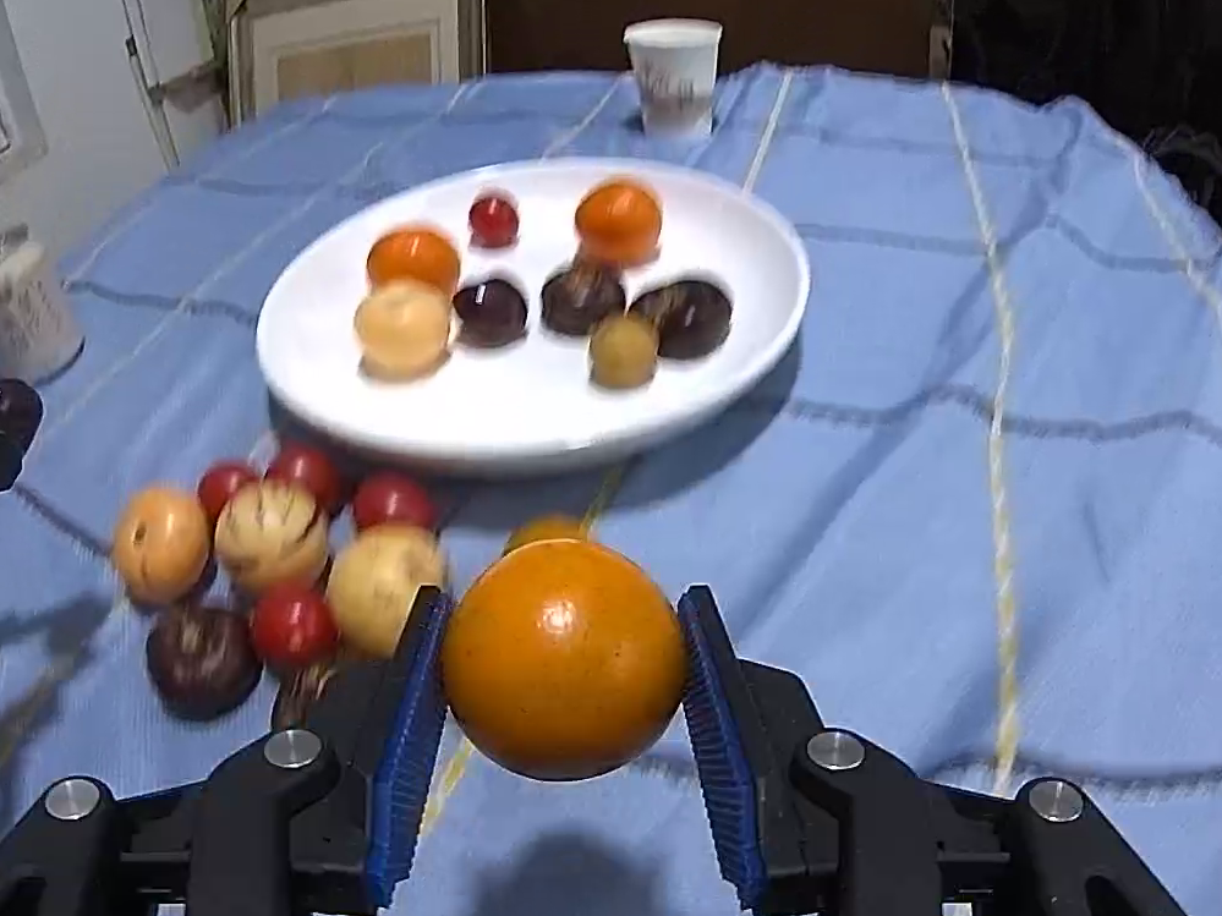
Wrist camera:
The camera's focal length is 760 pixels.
Give your best guess for how wide the orange fruit at (563, 656) is. Tell me briefly. About 3.7 cm across.
What's the distance from my viewpoint to the orange fruit at (563, 656)? Tell me briefly. It's roughly 9.9 cm from the lens.
